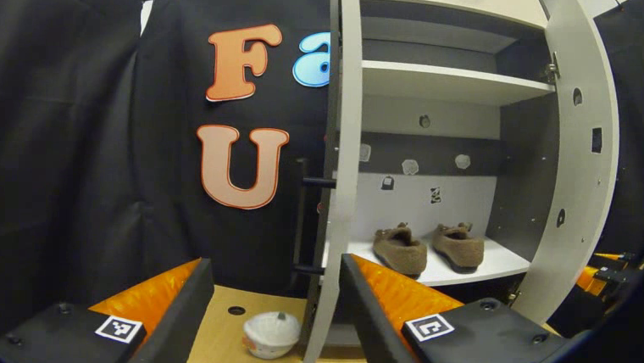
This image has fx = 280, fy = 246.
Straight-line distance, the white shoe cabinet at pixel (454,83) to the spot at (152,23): 1.16 m.
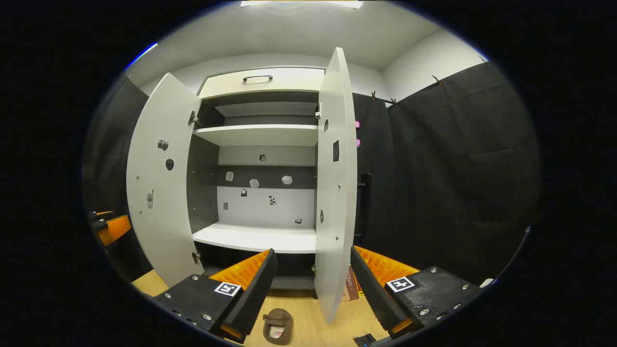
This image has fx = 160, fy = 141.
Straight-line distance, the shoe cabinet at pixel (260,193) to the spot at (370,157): 0.79 m.
